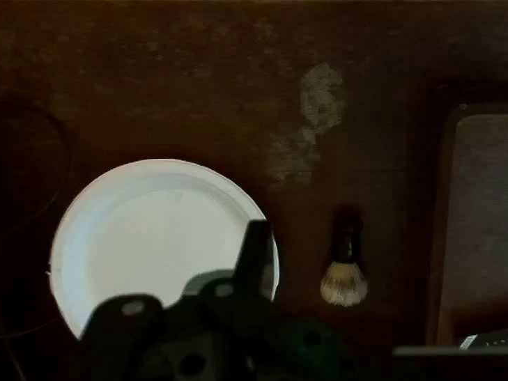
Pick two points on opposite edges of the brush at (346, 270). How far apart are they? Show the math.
Physical size ≈ 11.3 cm
Opposite edges: (340, 305), (357, 211)
Apparent size = √((357 - 340)² + (305 - 211)²) = 96 px
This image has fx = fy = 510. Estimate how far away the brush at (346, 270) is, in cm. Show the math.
Depth = focal length × physical size / apparent size = 510 × 11.3 / 96 = 60.0 cm
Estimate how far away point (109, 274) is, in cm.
62.0
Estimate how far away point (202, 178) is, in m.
0.59
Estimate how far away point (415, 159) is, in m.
0.59
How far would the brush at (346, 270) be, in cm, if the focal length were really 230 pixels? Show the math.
Depth = focal length × physical size / apparent size = 230 × 11.3 / 96 = 27.1 cm
